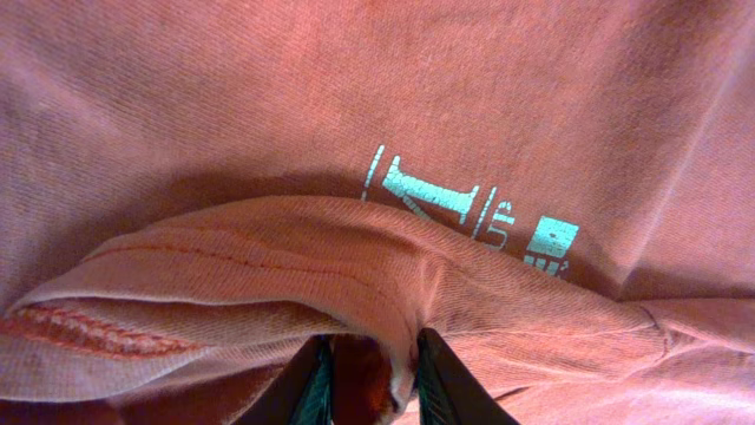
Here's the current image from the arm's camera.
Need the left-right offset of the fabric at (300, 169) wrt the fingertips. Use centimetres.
Should be 1.6 centimetres left.
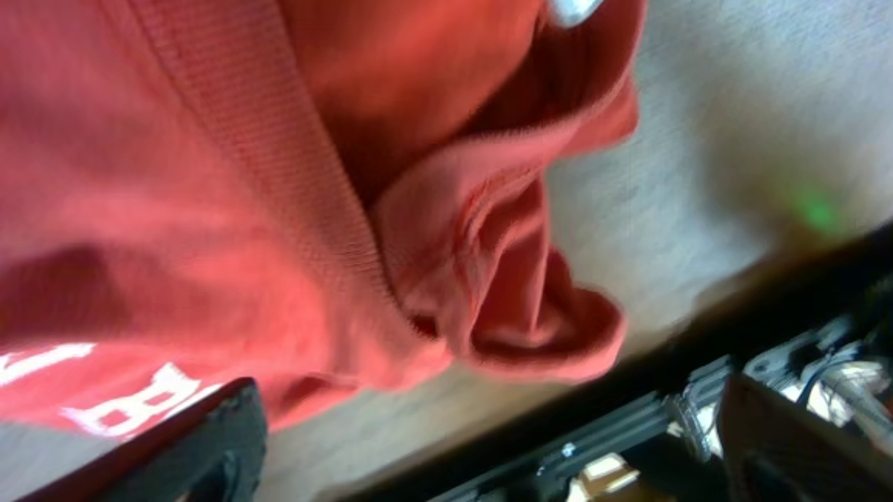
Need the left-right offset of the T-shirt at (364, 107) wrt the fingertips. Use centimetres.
Should be 2.9 centimetres left.
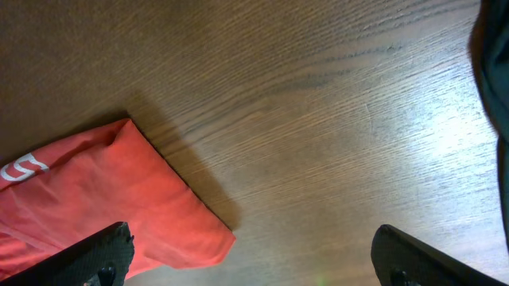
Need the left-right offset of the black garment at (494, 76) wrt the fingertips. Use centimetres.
Should be 16.0 centimetres right.
